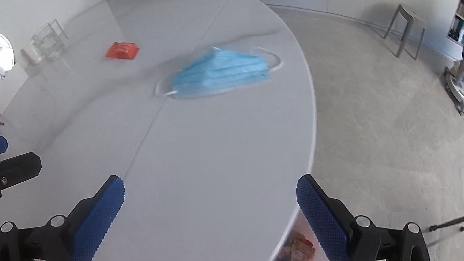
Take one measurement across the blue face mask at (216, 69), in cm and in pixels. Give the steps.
True span ~ 7.0 cm
Opposite edges: (210, 51), (223, 92)
Span in pixels = sqrt((223 - 210)**2 + (92 - 51)**2) = 43 px
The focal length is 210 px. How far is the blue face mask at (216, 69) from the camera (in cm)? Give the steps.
Distance from the camera = focal length * true span / span in pixels = 210 * 7.0 / 43 = 34.2 cm
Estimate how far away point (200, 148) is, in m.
0.29
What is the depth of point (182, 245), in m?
0.22
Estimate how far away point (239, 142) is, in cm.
28.8
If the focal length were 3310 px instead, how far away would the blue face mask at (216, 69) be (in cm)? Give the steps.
Distance from the camera = focal length * true span / span in pixels = 3310 * 7.0 / 43 = 538.8 cm
